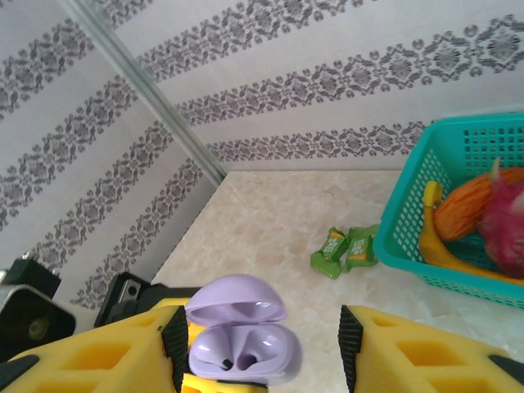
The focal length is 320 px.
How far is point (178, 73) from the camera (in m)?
0.713
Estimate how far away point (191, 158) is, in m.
0.907
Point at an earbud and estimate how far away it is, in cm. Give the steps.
Position in the image: (211, 347)
Opposite edges: (211, 330), (211, 363)
Size in pixels = 363 - 330 = 33 px
Actual size ~ 1.3 cm
Distance from the camera = focal length * actual size / size in pixels = 320 * 1.3 / 33 = 12.6 cm
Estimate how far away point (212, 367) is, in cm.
13.4
